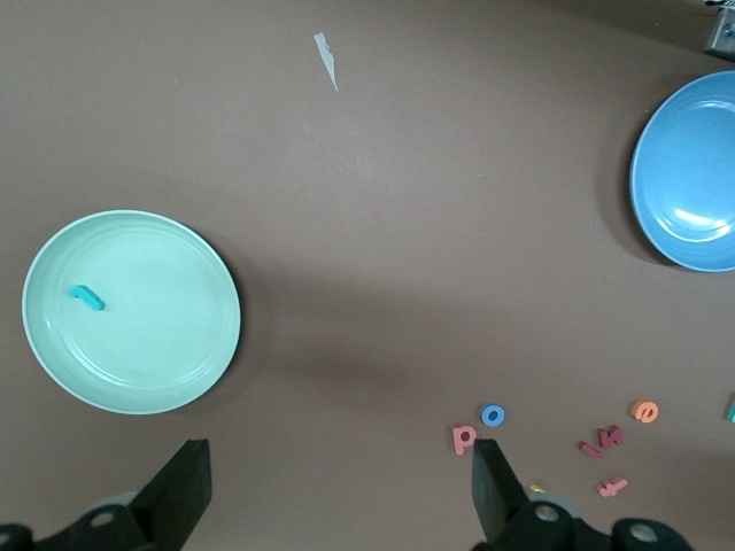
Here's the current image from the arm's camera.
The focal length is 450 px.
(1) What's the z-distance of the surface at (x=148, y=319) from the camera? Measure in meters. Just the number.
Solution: 0.438
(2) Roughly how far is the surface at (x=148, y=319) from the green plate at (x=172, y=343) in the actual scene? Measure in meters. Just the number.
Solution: 0.033
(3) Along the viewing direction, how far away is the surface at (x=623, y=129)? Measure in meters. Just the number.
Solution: 0.450
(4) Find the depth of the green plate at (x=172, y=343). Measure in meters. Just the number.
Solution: 0.443
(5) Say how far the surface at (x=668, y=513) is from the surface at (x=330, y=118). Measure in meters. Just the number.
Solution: 0.595
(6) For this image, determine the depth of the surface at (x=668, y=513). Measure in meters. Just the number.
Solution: 0.527
